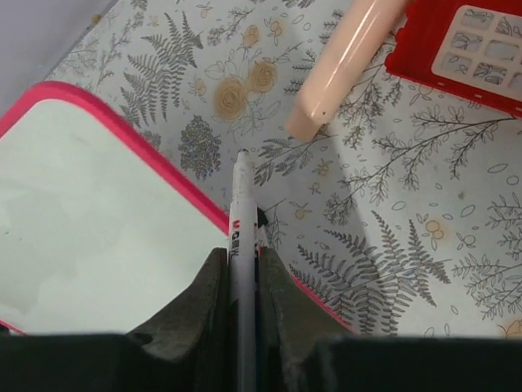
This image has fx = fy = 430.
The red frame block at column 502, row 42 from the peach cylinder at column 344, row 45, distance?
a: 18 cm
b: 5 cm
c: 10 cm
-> c: 10 cm
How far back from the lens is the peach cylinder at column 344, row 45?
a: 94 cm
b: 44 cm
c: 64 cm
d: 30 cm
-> d: 30 cm
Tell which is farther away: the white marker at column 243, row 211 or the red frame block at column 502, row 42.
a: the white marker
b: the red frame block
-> b: the red frame block
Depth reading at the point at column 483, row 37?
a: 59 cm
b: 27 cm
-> b: 27 cm
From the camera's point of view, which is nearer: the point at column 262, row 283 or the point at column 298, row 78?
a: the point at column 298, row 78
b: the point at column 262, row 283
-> b: the point at column 262, row 283
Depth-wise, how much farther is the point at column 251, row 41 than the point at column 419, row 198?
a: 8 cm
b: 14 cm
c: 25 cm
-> a: 8 cm
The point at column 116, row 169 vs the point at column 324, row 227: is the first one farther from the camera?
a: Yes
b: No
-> b: No
